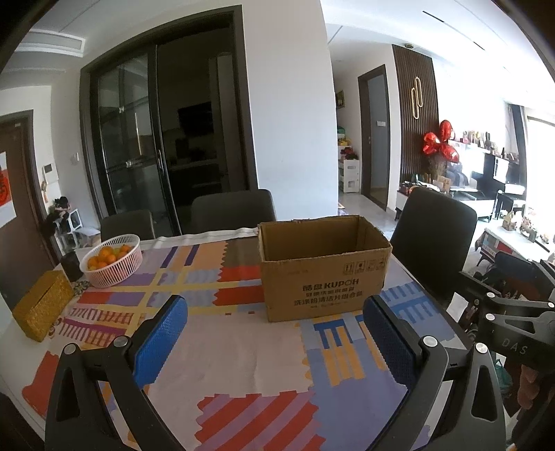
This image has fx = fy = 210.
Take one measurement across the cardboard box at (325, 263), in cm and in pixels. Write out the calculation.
Real size ≈ 20.5 cm
Opposite edges: (322, 217), (330, 315)
Size in pixels = √((330 − 322)² + (315 − 217)²) = 98 px
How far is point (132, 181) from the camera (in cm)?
152.6
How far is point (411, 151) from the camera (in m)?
2.087
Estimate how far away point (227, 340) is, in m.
0.362
